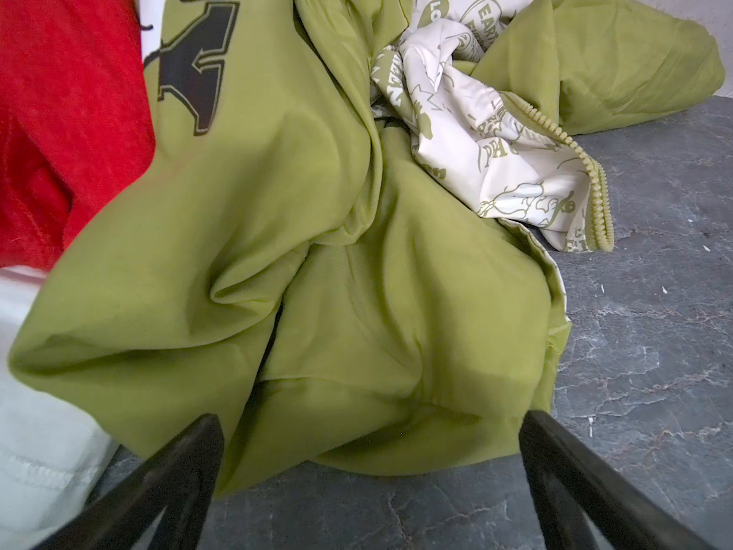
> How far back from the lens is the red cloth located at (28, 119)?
11.4 centimeters
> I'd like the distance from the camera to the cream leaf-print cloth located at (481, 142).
16.5 centimeters
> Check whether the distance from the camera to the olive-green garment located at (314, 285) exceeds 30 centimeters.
Nope
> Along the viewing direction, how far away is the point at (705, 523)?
13.1 centimeters
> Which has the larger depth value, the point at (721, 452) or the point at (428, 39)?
The point at (428, 39)
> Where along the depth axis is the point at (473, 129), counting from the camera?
19.8 centimeters
